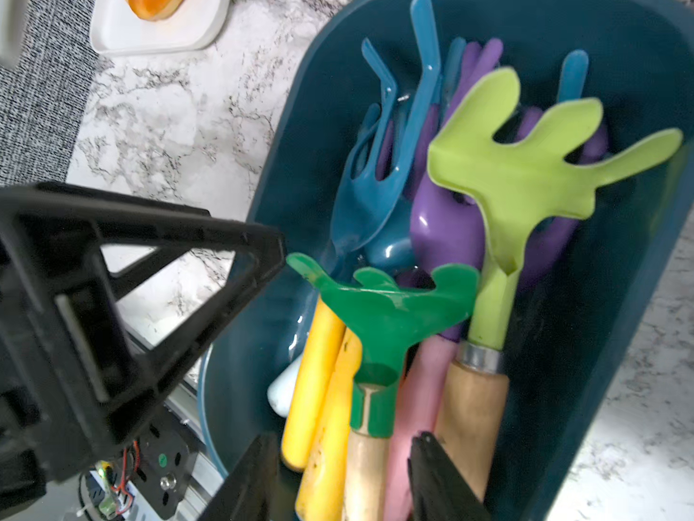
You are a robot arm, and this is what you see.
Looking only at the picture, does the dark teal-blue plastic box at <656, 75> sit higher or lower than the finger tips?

higher

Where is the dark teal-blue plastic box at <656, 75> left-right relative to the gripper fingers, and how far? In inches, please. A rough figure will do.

right: 4 in

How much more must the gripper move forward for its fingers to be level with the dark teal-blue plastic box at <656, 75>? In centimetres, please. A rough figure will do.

7 cm

